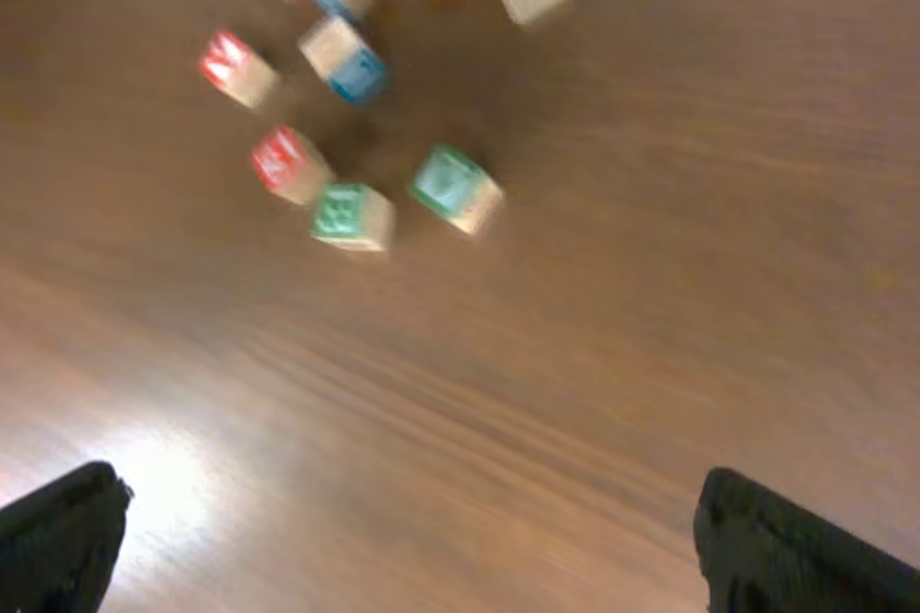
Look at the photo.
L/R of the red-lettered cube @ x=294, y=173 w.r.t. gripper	left
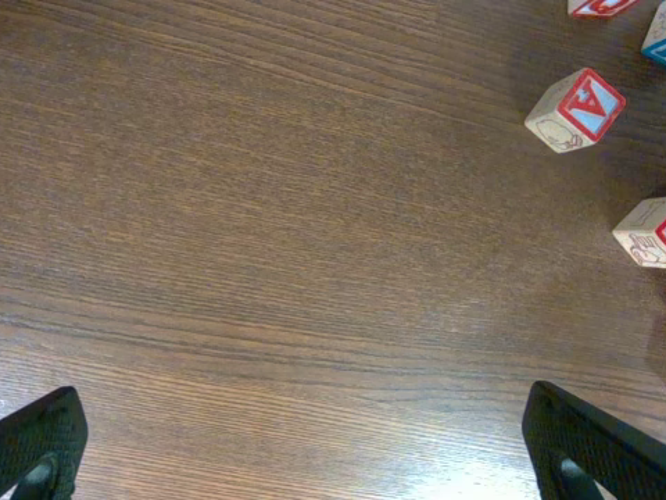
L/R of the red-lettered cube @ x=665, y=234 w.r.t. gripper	right
